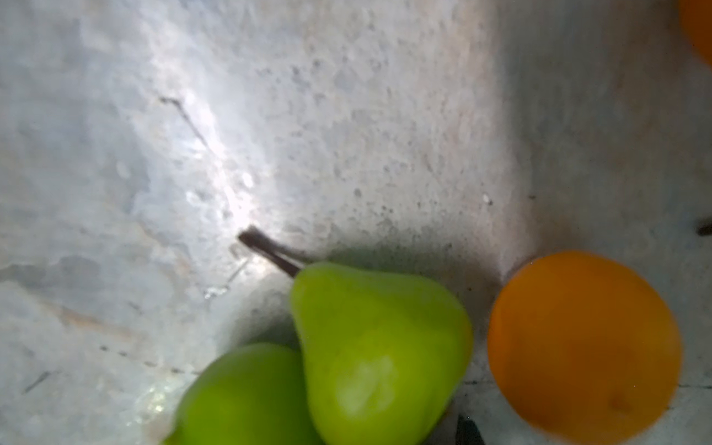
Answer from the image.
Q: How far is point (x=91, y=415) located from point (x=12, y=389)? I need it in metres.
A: 0.015 metres
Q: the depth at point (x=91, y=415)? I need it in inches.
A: 3.8 inches
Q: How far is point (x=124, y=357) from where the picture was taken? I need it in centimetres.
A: 9.0 centimetres
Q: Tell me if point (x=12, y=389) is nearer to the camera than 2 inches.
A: no
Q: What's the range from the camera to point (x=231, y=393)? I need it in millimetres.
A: 66 millimetres
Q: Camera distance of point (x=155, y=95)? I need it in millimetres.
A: 70 millimetres
